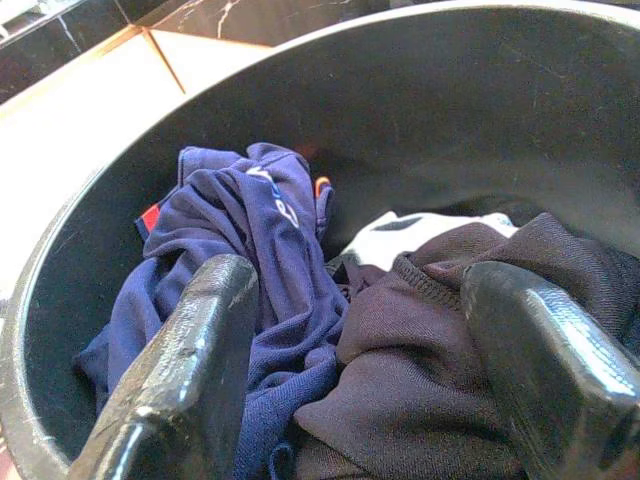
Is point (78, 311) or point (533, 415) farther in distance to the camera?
point (78, 311)

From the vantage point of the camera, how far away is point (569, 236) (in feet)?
0.343

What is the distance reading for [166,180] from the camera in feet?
0.889

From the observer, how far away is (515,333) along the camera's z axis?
7.5cm

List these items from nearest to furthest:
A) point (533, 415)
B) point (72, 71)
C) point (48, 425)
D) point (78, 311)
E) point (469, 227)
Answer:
point (533, 415) < point (48, 425) < point (469, 227) < point (78, 311) < point (72, 71)

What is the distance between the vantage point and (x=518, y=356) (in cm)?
7.4

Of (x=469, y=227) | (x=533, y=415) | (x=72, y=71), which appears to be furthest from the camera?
(x=72, y=71)

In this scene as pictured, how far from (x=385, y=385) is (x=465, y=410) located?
2.3cm

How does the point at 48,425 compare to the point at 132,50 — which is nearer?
the point at 48,425

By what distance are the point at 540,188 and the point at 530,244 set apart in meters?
0.151

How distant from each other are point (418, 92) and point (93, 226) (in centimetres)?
20.2

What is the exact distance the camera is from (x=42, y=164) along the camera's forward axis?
2.397 feet

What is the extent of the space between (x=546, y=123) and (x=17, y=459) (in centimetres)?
25.0

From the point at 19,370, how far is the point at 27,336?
27mm

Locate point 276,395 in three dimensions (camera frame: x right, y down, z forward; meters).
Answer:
(-0.015, 0.048, 0.126)

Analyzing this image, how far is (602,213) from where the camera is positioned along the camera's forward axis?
0.204 metres

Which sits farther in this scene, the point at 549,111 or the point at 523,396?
the point at 549,111

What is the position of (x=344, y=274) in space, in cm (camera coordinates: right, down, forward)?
(1.1, 2.0, 23.6)

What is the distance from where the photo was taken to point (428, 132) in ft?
0.855

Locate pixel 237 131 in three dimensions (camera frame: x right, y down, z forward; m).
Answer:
(-0.063, -0.077, 0.290)

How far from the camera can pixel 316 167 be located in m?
0.304

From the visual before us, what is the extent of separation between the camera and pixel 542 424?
0.067m

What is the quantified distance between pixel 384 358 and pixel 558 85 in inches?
6.51
